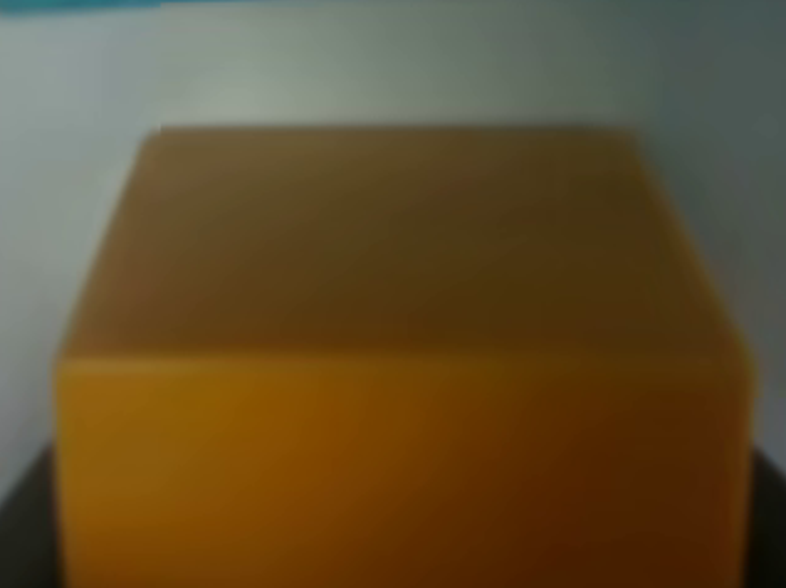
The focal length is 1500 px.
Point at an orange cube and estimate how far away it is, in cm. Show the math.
Location: (404, 391)
Edges: (58, 421), (750, 421)
Size in the image = 750 - 58 = 692 px
True size ≈ 4.0 cm
Depth = focal length · true size / size in the image = 1500 · 4.0 / 692 = 8.7 cm
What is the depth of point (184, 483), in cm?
8.7
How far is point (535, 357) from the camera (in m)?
0.086
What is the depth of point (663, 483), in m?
0.088
